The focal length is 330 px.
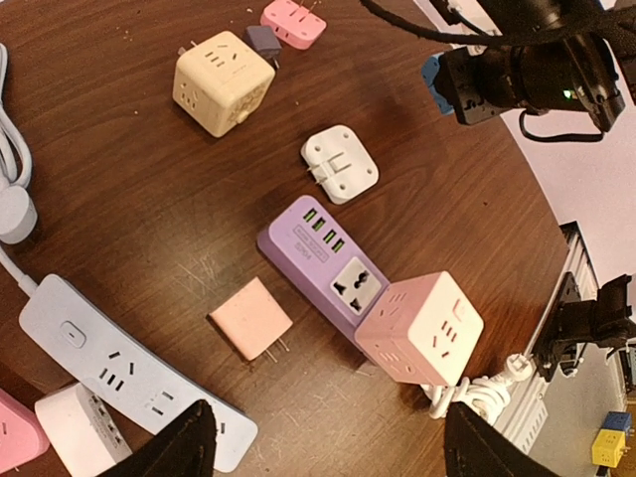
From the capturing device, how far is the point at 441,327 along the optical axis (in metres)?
0.20

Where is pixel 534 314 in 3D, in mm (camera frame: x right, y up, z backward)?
(297, -95, -411)

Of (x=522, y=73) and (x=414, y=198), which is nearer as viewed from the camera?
(x=522, y=73)

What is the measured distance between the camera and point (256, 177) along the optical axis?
0.877ft

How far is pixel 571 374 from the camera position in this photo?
43.3 centimetres

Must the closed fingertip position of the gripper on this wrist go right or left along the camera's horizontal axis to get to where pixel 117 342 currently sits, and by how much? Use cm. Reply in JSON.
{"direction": "left", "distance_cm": 12.9}

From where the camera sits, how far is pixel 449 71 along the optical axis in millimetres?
234

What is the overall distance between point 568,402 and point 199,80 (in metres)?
0.67

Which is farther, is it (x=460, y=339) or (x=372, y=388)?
(x=372, y=388)

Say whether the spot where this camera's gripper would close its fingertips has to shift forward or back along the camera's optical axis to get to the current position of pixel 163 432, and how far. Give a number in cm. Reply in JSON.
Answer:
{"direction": "back", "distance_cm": 2.3}

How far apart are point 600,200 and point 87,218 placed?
721 mm

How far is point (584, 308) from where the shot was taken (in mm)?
384

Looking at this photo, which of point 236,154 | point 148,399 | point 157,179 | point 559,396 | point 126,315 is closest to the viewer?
point 148,399

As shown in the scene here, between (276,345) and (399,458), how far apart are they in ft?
0.55

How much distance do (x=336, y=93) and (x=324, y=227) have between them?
0.538 feet

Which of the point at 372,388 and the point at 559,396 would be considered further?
the point at 559,396

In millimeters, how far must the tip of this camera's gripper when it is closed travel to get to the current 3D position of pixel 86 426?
149

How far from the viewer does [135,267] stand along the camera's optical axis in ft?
0.69

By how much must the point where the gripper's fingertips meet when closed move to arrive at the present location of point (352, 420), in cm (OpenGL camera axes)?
(2.1, -9.4, -16.6)

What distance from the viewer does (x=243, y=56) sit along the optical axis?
0.719ft

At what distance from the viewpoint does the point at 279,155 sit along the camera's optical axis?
0.28 meters

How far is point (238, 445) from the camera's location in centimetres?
19.1

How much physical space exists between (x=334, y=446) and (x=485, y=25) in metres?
0.38

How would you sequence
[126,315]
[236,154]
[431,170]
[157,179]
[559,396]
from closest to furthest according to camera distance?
[126,315] < [157,179] < [236,154] < [431,170] < [559,396]

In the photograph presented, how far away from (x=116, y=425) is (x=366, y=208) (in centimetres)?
27.7

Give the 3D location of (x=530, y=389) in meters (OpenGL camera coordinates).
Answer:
(0.281, -0.195, -0.376)

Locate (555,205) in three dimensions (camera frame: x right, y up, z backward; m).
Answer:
(0.435, 0.082, -0.533)
